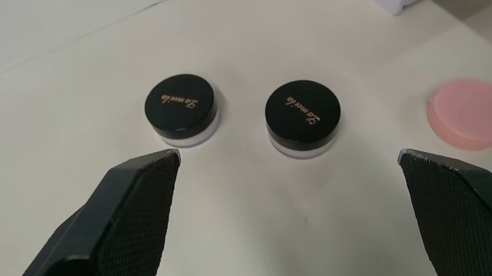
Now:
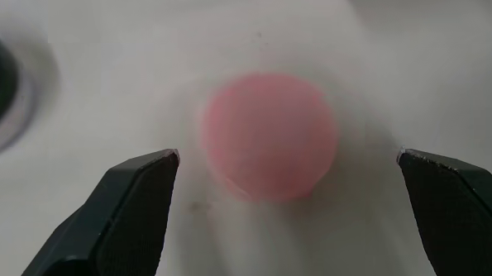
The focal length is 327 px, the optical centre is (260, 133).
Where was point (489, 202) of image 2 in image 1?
on the gripper
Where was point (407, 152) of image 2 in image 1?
on the gripper
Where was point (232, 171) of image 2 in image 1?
[460, 127]
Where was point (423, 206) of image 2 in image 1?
on the gripper
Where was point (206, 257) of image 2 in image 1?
hidden
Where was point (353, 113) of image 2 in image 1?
out of view
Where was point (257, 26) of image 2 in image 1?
[428, 53]
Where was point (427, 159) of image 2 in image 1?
on the gripper
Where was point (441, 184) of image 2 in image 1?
on the gripper
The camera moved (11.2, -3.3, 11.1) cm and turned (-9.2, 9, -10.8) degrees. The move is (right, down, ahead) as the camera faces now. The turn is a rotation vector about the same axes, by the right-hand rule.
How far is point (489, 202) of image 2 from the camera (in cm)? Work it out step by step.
In image 1: it moves with the camera, so can't triangulate
Depth ≈ 6.4 cm
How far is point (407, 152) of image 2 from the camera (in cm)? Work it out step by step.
In image 1: it moves with the camera, so can't triangulate
Depth ≈ 9.7 cm
